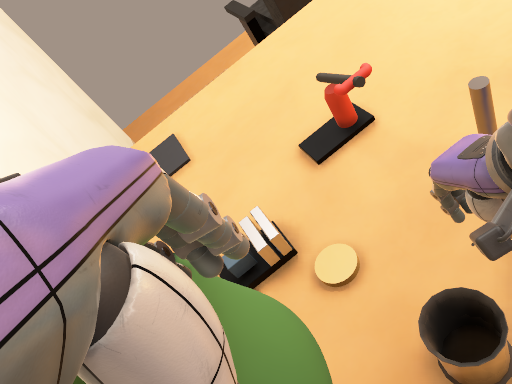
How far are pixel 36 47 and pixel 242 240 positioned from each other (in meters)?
2.58

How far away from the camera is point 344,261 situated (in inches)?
27.86

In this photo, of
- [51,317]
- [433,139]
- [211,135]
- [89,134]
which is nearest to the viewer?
[51,317]

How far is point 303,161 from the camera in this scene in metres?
0.92

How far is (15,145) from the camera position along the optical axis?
1.21 m

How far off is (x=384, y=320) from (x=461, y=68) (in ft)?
1.75

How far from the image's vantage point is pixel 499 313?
473 millimetres

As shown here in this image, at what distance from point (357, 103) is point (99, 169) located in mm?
901

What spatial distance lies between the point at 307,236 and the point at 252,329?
1.782 ft

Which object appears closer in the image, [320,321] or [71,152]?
[320,321]

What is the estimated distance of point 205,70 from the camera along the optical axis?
3.29 metres

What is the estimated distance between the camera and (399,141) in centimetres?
82.3

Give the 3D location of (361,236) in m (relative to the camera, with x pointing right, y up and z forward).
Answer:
(0.179, -0.076, 0.736)

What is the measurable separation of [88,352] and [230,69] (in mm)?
1313

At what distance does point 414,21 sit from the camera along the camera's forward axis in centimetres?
102.4

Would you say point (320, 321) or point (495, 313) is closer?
point (495, 313)

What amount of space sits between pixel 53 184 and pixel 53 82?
2.31 m

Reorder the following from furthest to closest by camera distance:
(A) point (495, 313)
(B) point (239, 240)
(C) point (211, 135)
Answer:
(C) point (211, 135)
(A) point (495, 313)
(B) point (239, 240)

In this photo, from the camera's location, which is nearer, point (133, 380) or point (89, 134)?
point (133, 380)

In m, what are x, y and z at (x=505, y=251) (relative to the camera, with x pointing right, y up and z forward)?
(0.157, -0.037, 0.272)

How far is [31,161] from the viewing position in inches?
48.19

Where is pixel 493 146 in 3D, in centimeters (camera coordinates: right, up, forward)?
(17.9, 3.4, 32.7)

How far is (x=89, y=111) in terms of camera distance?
2.38 meters
